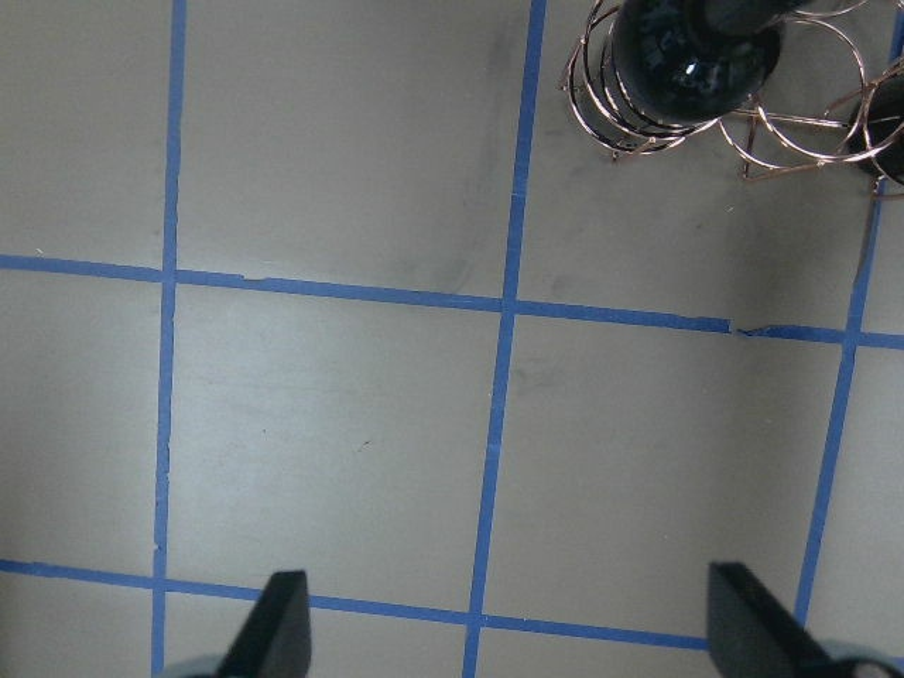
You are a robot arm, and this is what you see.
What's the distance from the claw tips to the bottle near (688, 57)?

Roughly 22.1 cm

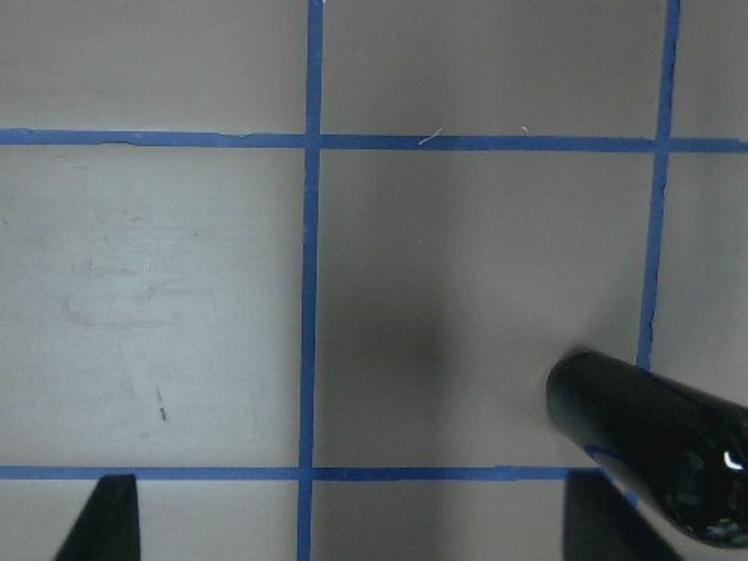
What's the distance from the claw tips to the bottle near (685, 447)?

Roughly 26.4 cm

